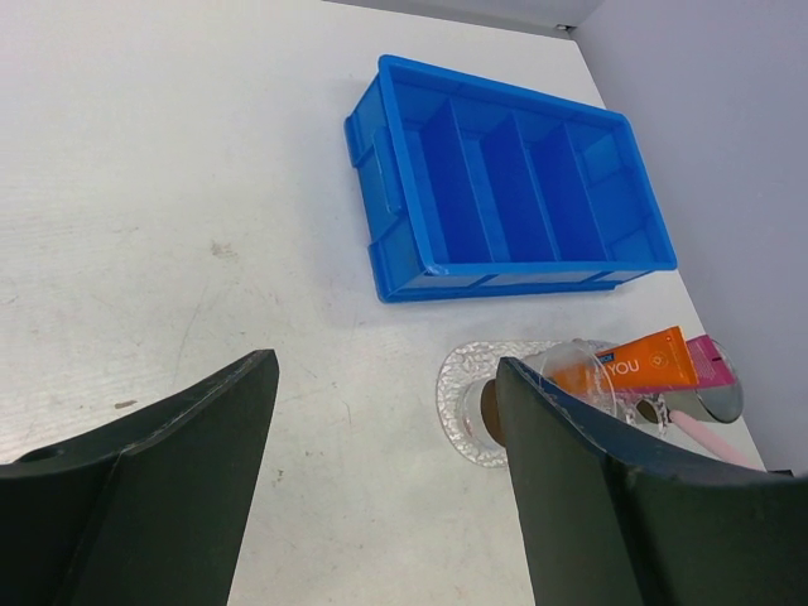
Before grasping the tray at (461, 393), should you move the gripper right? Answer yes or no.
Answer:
Yes
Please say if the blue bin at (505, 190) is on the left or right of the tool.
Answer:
Right
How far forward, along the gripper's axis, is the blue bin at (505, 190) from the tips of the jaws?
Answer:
355 mm
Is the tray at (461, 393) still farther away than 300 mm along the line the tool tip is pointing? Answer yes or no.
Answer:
No
